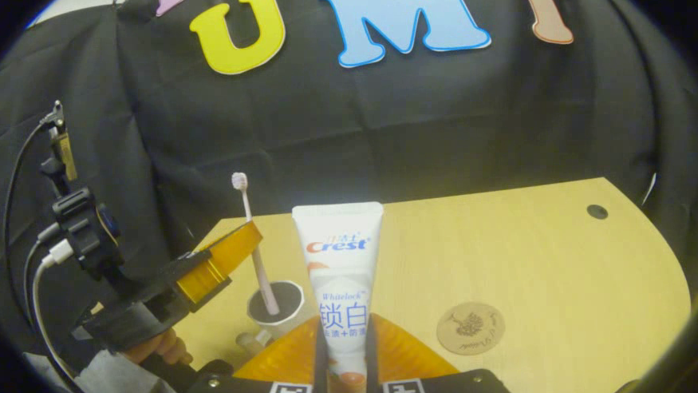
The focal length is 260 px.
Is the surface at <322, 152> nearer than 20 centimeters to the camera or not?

nope

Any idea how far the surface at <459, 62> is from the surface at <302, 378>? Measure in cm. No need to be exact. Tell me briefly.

About 55 centimeters.

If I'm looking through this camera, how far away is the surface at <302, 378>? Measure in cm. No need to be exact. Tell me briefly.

Estimated at 7 centimeters.

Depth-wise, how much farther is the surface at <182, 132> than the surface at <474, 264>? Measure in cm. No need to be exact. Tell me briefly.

Something like 21 centimeters.

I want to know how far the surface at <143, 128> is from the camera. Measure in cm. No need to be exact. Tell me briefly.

Depth: 61 centimeters.

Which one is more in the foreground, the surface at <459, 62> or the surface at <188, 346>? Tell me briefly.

The surface at <188, 346> sits closer.

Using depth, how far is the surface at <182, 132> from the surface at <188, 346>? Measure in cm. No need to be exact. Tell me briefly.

The distance is about 62 centimeters.

